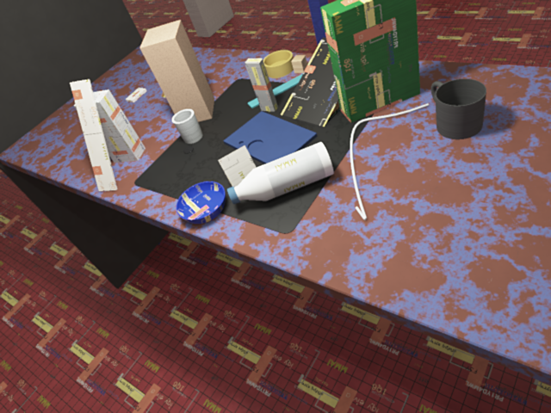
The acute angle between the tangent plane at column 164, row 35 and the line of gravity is 89°.
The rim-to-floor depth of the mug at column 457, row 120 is 6 centimeters.
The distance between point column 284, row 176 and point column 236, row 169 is 12 centimeters.
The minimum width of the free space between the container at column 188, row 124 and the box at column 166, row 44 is 3 centimeters.
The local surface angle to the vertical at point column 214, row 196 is 90°.
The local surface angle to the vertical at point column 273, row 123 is 90°.
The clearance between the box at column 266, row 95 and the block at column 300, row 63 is 14 centimeters.
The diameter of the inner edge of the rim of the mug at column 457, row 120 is 8 centimeters.
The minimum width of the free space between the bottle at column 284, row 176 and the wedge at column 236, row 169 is 4 centimeters.
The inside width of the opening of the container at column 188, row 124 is 4 centimeters.
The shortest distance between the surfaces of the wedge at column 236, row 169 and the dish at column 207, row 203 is 2 centimeters.
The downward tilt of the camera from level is 44°.
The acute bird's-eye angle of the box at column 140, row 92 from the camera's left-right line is 58°.
